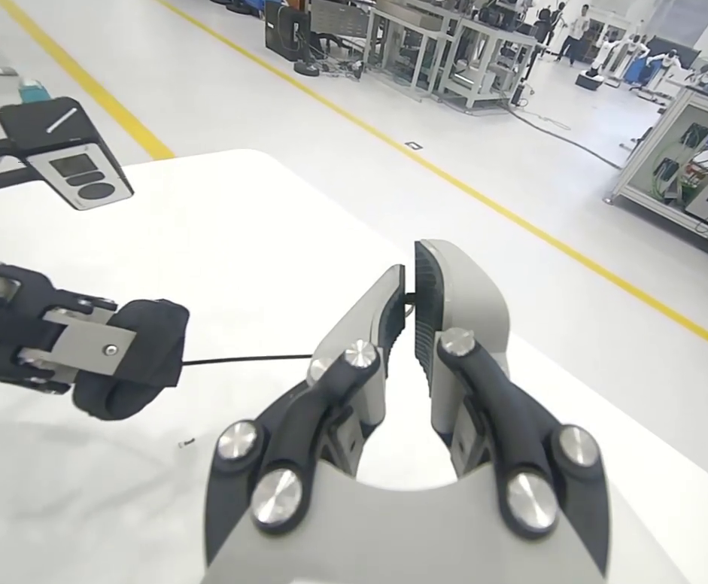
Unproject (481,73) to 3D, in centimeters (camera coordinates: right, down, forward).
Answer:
(141.1, -241.3, 329.5)

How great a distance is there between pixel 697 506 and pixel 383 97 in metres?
3.65

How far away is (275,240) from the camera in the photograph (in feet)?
1.83

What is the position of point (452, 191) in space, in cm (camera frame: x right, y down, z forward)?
(68.4, -69.1, 216.3)

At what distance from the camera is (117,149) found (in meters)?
1.84

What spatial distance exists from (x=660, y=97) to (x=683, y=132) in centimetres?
505.0

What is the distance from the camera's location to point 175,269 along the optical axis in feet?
1.59

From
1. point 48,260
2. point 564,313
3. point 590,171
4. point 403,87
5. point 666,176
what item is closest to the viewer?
point 48,260

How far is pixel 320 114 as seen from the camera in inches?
104.32

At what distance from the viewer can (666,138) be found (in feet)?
6.81

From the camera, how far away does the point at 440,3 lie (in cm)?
334.8

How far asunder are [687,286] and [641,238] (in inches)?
19.10

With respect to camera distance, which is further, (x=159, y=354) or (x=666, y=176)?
(x=666, y=176)

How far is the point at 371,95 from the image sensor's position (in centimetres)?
321.7

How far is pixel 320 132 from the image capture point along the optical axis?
2.45 m

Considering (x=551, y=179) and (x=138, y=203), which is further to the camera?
(x=551, y=179)

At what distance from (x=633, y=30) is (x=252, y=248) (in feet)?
26.15

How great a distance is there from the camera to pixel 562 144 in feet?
10.92

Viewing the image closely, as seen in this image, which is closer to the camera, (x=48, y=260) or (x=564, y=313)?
(x=48, y=260)

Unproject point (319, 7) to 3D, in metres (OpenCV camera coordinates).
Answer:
(-0.340, -2.934, 3.298)

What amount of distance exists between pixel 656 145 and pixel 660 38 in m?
5.04

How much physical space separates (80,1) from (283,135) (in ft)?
9.03

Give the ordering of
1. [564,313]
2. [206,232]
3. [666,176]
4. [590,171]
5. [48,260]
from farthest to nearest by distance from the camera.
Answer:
[590,171] > [666,176] > [564,313] > [206,232] > [48,260]
